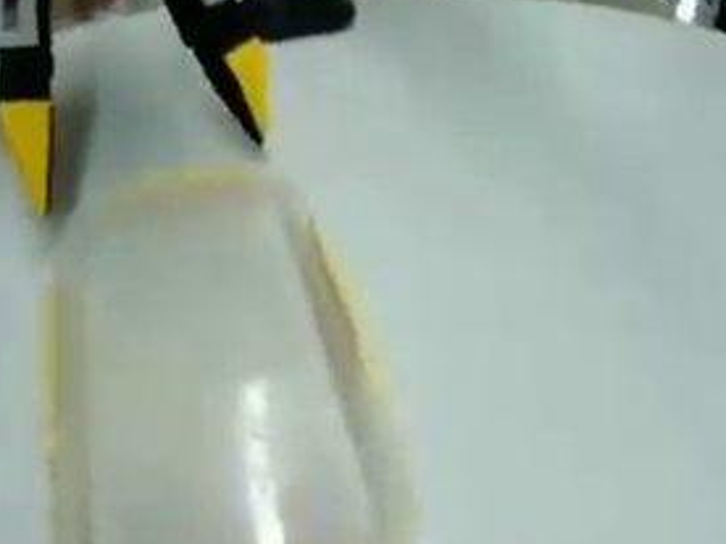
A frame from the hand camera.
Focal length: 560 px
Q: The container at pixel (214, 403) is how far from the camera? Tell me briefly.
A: 18.3 cm.
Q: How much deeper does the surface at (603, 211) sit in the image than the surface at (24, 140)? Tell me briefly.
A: 10.0 cm behind.
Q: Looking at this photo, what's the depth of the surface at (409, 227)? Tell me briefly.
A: About 25.3 cm from the camera.
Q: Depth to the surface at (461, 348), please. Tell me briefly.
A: Approximately 21.3 cm.
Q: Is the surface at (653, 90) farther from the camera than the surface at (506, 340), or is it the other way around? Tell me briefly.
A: Looks like the surface at (653, 90).
